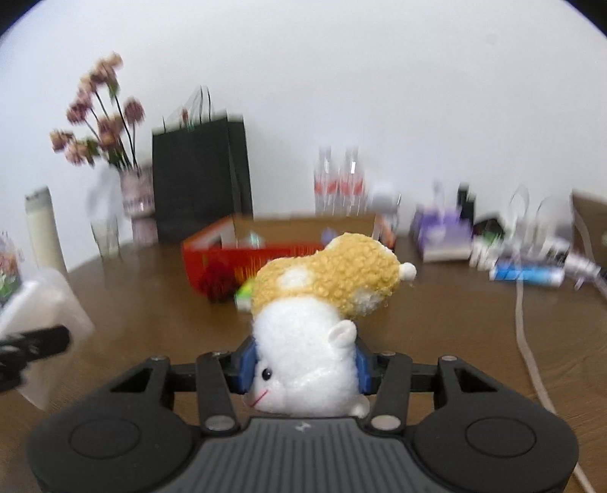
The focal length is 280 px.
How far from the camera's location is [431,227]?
494 millimetres

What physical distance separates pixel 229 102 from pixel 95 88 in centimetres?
40.4

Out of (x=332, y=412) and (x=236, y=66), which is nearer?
(x=332, y=412)

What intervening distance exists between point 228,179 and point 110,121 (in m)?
0.371

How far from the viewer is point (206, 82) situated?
2.082ft

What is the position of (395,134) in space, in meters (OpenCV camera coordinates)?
(0.230, -0.352, 0.628)

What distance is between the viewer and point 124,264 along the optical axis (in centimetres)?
58.4

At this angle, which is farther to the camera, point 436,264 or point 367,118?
point 367,118

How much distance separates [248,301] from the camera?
36.3 cm

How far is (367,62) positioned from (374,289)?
702mm

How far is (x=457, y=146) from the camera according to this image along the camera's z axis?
606 millimetres

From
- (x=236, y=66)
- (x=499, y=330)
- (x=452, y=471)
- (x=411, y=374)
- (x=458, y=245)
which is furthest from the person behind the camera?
(x=236, y=66)

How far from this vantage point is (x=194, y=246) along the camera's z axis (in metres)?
0.450

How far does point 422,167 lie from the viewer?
2.121ft

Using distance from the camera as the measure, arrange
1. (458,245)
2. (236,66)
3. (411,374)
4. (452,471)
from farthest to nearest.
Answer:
(236,66)
(458,245)
(411,374)
(452,471)

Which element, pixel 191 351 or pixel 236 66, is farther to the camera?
pixel 236 66

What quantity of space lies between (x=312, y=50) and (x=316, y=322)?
0.752 meters

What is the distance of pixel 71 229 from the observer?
0.907m

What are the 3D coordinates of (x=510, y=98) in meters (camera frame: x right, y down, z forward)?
(0.575, -0.487, 0.512)

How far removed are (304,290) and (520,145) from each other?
828 millimetres

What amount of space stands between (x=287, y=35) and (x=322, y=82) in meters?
0.181

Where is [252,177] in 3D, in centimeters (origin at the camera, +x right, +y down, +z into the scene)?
(-14.2, -26.1, 72.9)

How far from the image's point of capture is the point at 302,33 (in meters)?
0.547
